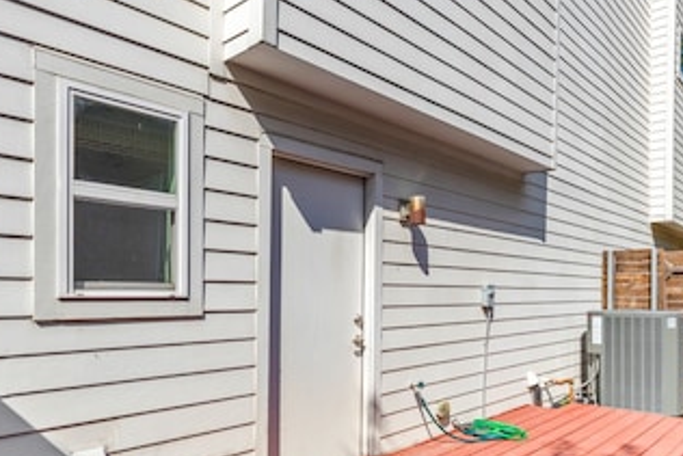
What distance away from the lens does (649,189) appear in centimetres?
907

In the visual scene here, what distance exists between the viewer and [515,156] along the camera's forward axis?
16.3 feet

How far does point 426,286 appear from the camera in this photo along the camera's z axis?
4365 millimetres

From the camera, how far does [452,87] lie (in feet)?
13.5

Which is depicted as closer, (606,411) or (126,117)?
(126,117)

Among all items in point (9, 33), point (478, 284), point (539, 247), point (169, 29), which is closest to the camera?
point (9, 33)

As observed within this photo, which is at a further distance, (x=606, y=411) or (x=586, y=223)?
(x=586, y=223)

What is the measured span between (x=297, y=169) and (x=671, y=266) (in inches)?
216

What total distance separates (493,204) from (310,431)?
2846mm

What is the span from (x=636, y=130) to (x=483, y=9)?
512 cm

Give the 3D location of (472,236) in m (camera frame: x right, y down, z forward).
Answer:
(1.09, 0.10, 4.94)

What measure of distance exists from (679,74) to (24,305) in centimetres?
1016

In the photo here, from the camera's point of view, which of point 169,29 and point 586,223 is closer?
point 169,29

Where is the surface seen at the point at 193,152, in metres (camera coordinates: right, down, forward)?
(-0.73, -0.35, 2.81)

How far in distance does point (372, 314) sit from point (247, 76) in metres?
1.70

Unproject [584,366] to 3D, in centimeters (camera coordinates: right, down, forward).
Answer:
(289, 169, 685)

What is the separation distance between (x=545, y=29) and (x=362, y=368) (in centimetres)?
355

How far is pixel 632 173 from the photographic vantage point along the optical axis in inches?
332

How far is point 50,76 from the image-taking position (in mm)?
2355

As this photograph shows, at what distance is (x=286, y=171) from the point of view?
11.2ft

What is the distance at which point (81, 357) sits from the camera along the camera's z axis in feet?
7.67

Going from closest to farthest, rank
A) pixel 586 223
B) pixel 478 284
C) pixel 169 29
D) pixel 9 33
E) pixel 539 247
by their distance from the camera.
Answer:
1. pixel 9 33
2. pixel 169 29
3. pixel 478 284
4. pixel 539 247
5. pixel 586 223

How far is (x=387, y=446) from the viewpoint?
3879 millimetres
